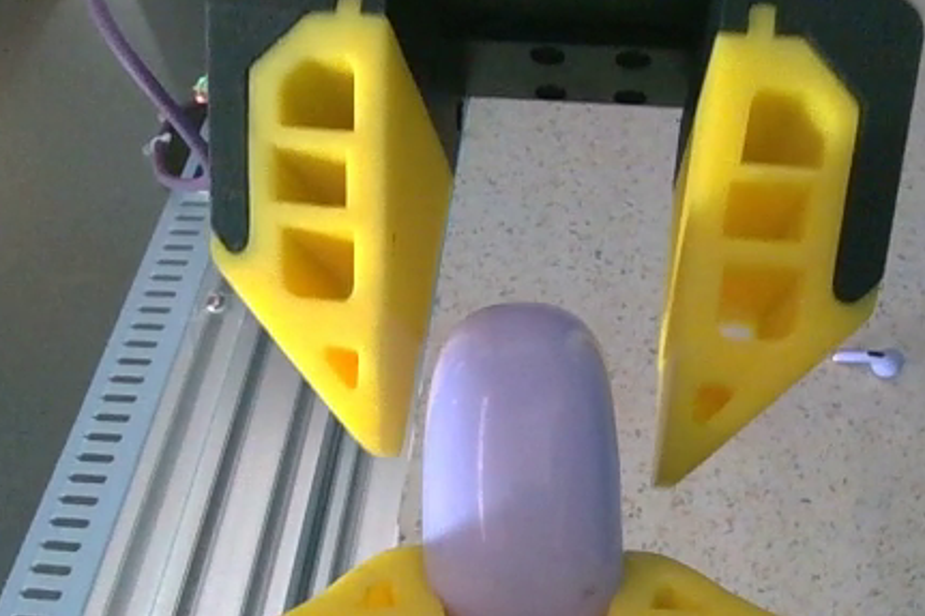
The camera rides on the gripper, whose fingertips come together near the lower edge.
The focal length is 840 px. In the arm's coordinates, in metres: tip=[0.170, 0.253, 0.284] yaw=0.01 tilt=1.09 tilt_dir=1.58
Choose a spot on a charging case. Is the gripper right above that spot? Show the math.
Charging case: at (518, 501)
Where the gripper would land: (532, 606)
Offset right in the picture ≈ -0.001 m
Offset up in the picture ≈ 0.004 m
Picture right, in the arm's axes = (cos(yaw), sin(yaw)) = (cos(0.01), sin(0.01)) = (1.000, 0.010)
Picture up, in the arm's axes = (-sin(yaw), cos(yaw)) = (-0.010, 1.000)
Move = offset right × picture right + offset up × picture up = -0.001 × (1.000, 0.010) + 0.004 × (-0.010, 1.000) = (-0.001, 0.004) m
New position = tip + move = (0.170, 0.253) + (-0.001, 0.004) = (0.169, 0.257) m
Distance to move = √((-0.001)² + 0.004²) = 0.004 m
Lined up (within 0.02 m)? 0.004 < 0.02, so yes
